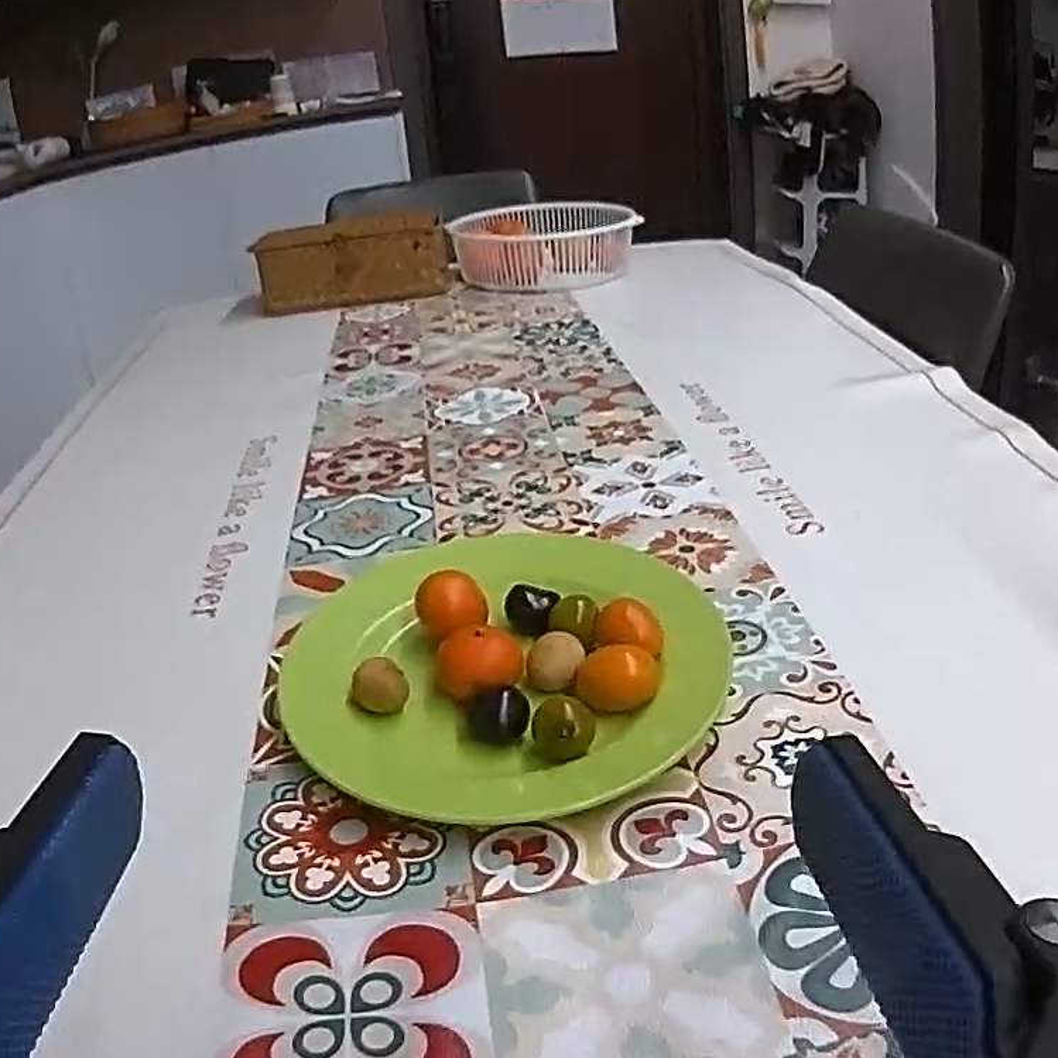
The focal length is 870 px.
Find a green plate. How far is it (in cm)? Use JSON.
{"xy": [675, 746], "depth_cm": 34.8}
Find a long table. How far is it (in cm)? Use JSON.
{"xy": [972, 478], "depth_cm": 55.5}
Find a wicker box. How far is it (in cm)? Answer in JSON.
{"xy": [351, 262], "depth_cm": 111.3}
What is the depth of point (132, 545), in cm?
60.3
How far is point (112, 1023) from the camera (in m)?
0.266
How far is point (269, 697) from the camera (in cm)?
43.8
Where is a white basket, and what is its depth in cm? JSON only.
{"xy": [544, 240], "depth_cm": 105.0}
